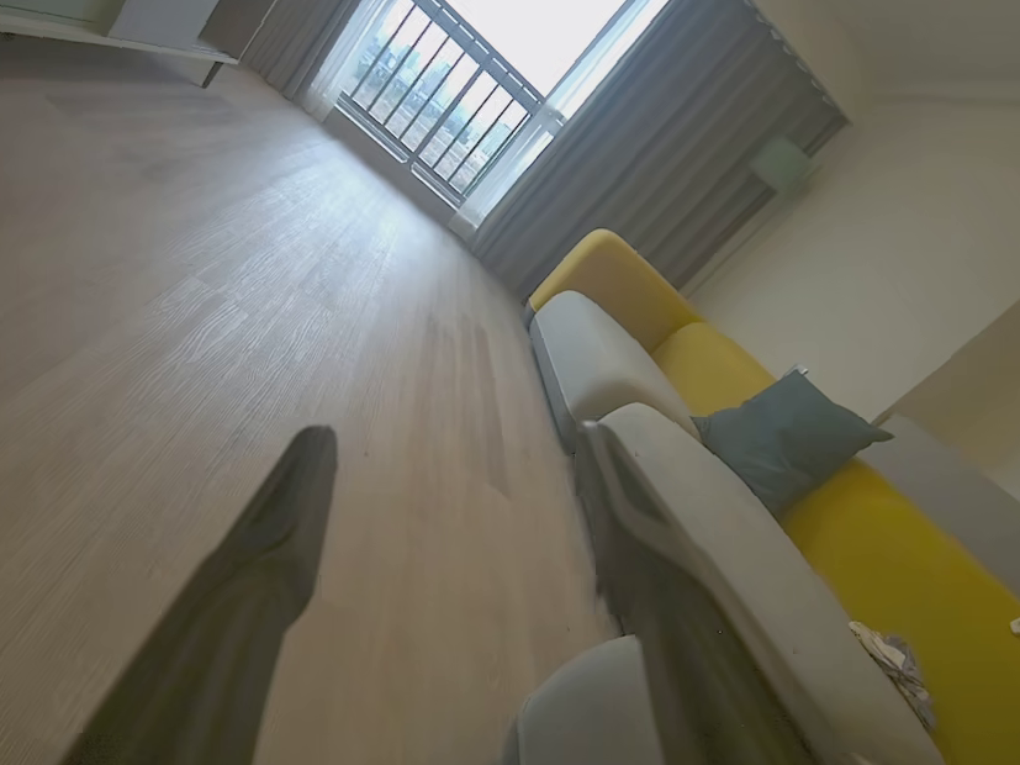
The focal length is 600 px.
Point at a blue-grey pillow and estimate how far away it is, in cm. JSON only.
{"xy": [787, 438], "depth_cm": 185.4}
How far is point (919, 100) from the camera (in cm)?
316.1
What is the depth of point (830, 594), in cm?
141.3
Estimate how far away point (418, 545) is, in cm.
109.5
